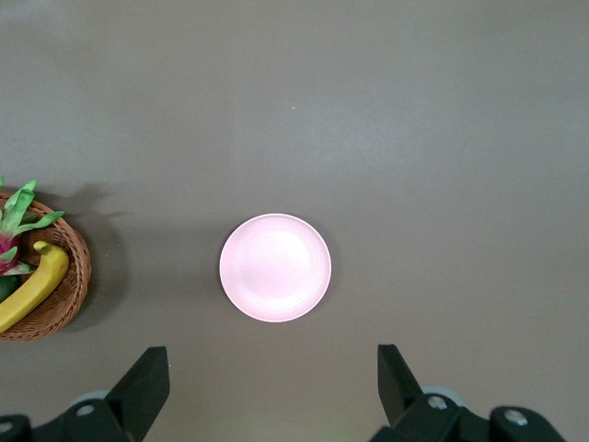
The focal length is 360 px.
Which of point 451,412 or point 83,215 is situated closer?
point 451,412

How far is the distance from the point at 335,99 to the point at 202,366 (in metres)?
0.55

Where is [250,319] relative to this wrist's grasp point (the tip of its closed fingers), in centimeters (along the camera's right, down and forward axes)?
(-7.5, 12.0, 50.0)

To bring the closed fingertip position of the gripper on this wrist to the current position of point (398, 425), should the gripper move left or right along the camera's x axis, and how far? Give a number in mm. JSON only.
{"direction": "right", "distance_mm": 37}

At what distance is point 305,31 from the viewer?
23.70 inches

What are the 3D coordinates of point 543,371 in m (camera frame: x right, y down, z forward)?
(0.489, 0.295, 0.699)

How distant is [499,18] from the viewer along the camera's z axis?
61.0cm

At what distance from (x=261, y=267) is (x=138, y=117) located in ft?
1.11

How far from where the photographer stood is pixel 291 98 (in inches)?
24.23

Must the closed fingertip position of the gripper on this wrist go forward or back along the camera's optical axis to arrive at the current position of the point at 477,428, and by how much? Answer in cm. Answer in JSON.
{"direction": "back", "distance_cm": 6.5}

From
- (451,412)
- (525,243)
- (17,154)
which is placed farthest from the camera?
(525,243)

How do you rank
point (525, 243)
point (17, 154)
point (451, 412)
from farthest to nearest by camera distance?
point (525, 243), point (17, 154), point (451, 412)

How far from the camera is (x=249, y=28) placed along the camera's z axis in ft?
1.96

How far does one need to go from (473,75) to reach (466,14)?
0.10 metres

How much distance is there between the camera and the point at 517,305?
679mm

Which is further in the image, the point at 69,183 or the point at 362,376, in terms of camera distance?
the point at 362,376

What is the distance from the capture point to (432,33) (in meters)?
0.61

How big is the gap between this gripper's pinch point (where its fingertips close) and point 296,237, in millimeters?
476

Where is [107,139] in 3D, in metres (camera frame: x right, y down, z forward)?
(-0.329, -0.144, 0.614)

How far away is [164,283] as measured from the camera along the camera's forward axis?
64.9cm

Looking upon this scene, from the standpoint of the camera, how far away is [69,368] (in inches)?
26.16

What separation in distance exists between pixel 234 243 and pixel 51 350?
40.3 cm

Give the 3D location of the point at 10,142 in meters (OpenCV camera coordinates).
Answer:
(-0.493, -0.138, 0.608)

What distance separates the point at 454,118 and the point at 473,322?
386mm

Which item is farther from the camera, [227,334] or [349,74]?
[227,334]

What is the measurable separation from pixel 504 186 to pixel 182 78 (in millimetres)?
605

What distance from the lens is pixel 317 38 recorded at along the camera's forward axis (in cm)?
60.4
